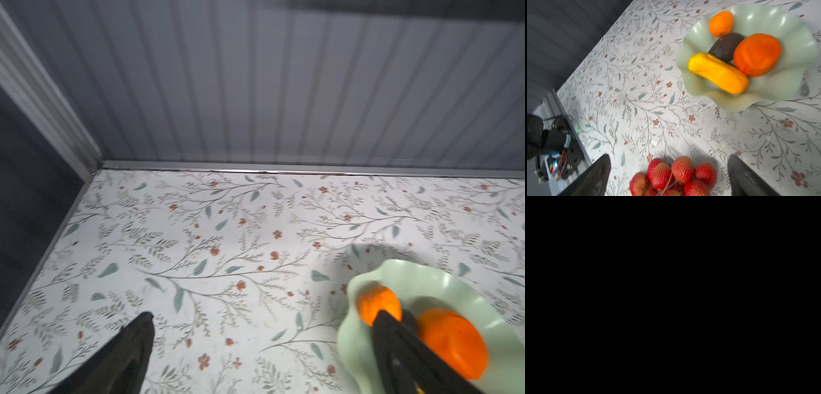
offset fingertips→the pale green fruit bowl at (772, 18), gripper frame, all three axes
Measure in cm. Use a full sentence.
The TCP reaches the pale green fruit bowl at (772, 18) after a tool-frame translation of 20.3 cm right, 8.6 cm up and 21.8 cm forward.

